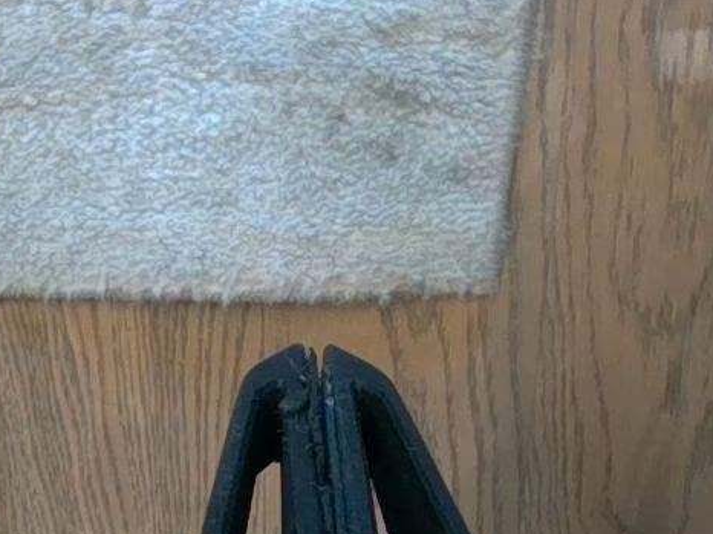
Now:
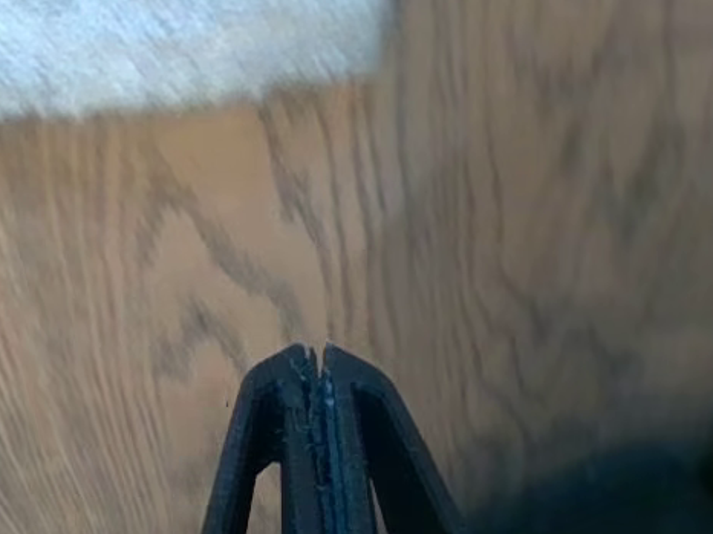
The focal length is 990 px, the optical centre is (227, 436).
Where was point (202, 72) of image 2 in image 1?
[341, 271]
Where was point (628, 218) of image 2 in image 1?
out of view
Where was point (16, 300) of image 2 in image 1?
[143, 485]
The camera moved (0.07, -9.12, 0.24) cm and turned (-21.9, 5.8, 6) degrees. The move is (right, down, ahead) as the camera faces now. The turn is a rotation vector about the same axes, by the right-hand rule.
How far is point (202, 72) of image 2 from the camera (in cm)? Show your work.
In image 1: (341, 271)
Lens distortion: small
With the camera's turn undone = (341, 271) rotated by (21.9, -5.8, -6) degrees = (206, -172)
Parallax in y = -172 - 72 = -244 px
Pixels from centre = -172 - 436 = -608 px
Depth = (focal length * move down - pixels from centre * move ahead) / parallax = (990 * (-9.12) - (-608) * 0.24) / (-244) = (-9028.8 - (-145.92)) / (-244) = -8882.88 / (-244) = 36.4 cm
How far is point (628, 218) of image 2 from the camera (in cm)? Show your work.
In image 1: out of view, so can't triangulate
Depth by eye: about 46.4 cm
